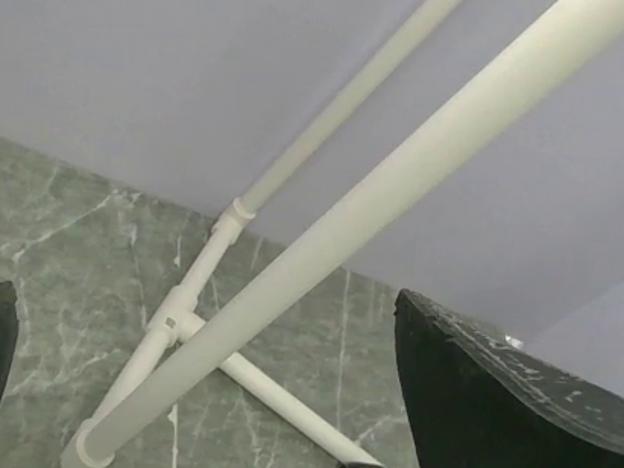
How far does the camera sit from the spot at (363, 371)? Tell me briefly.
The camera is 84.5 cm from the spot at (363, 371).
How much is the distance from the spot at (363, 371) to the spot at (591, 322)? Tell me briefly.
I'd say 42.9 cm.
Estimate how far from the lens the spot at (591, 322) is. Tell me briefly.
The depth is 107.1 cm.
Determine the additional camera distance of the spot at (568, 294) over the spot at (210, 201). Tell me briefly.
24.8 cm more distance.
